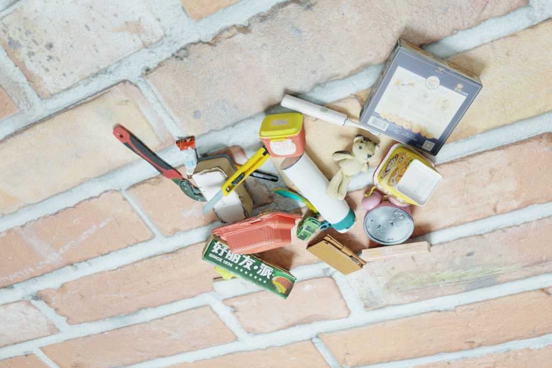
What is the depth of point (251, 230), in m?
1.117
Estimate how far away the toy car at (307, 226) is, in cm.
119.8
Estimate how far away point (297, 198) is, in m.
1.152
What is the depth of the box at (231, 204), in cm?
114.0
